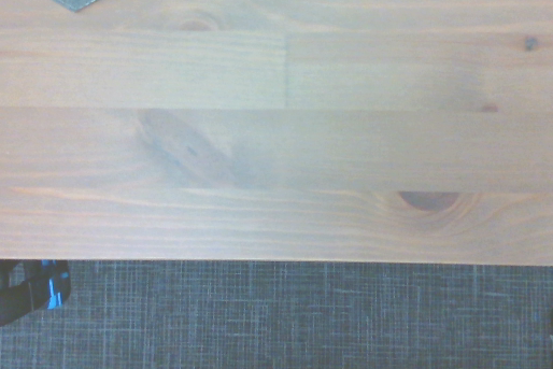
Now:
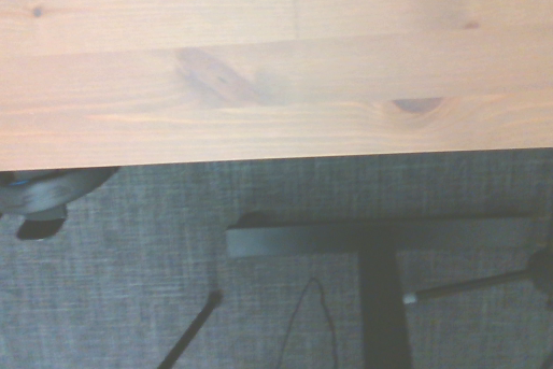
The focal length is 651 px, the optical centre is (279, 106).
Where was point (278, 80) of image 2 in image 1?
[260, 157]
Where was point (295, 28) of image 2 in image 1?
[285, 95]
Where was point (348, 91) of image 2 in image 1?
[343, 178]
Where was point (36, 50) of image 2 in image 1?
out of view
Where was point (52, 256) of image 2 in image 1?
out of view
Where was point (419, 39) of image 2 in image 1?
[428, 119]
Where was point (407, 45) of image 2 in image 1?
[414, 126]
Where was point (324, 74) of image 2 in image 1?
[316, 154]
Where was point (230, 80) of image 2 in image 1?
[202, 153]
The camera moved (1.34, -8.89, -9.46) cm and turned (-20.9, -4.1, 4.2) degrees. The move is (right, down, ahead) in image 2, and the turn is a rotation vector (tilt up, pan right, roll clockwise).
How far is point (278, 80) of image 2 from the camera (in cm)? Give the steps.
In image 1: (260, 157)
Lens distortion: small
Without the rotation = (260, 157) rotated by (20.9, 4.1, -4.2) degrees = (302, -86)
Parallax in y = -86 − 80 = -166 px
Pixels from centre = -86 − 106 = -192 px
Depth = (focal length × move down − pixels from centre × move ahead) / parallax = (651 × (-8.89) − (-192) × (-9.46)) / (-166) = (-5787.39 − 1816.32) / (-166) = -7603.71 / (-166) = 45.8 cm
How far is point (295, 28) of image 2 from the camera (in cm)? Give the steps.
In image 1: (285, 95)
Lens distortion: small
Without the rotation = (285, 95) rotated by (20.9, 4.1, -4.2) degrees = (324, -158)
Parallax in y = -158 − 28 = -186 px
Pixels from centre = -158 − 106 = -264 px
Depth = (focal length × move down − pixels from centre × move ahead) / parallax = (651 × (-8.89) − (-264) × (-9.46)) / (-186) = (-5787.39 − 2497.44) / (-186) = -8284.83 / (-186) = 44.5 cm
